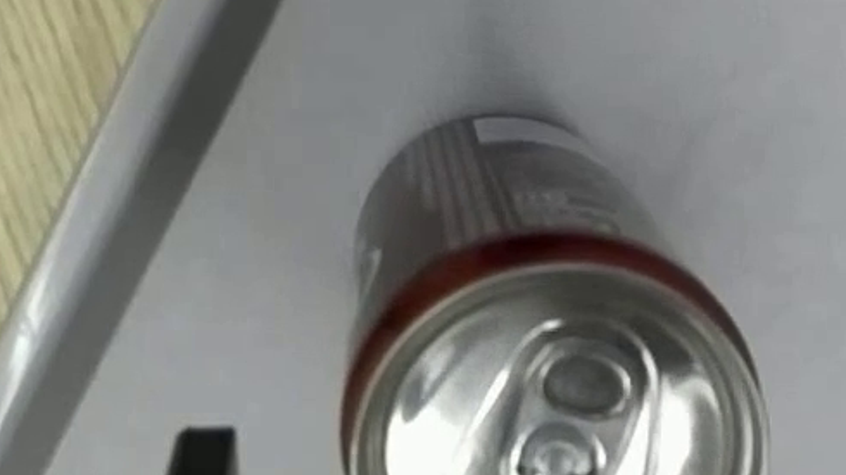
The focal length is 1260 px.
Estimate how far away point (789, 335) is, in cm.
26.5
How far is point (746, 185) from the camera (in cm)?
25.5
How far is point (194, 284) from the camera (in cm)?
26.7
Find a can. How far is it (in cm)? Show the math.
Pixel: (556, 415)
Opposite edges: (350, 361), (760, 397)
Apparent size = sqrt((760 - 350)^2 + (397 - 361)^2) = 412 px
True size ≈ 5.2 cm
Distance from the camera = focal length * true size / apparent size = 1260 * 5.2 / 412 = 15.9 cm
